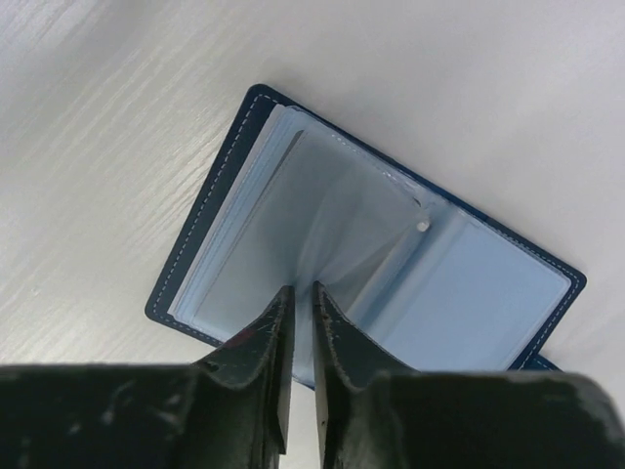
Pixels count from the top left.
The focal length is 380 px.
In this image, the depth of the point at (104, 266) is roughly 15.2 cm.
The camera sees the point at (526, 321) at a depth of 16.0 cm.
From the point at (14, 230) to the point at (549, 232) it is 21.3 cm.
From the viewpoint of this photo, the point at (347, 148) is 13.7 cm away.
